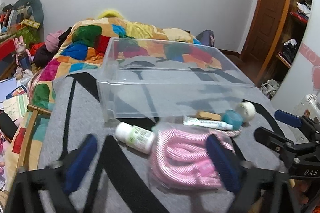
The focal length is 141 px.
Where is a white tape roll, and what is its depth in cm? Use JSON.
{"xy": [247, 110], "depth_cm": 21.0}
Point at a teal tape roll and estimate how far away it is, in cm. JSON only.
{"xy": [233, 118], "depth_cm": 20.8}
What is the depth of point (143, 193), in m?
0.132
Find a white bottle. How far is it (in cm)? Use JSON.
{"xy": [135, 136], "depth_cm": 16.4}
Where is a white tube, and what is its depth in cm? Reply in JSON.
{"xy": [207, 124], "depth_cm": 20.5}
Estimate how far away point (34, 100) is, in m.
0.374
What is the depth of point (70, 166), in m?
0.063
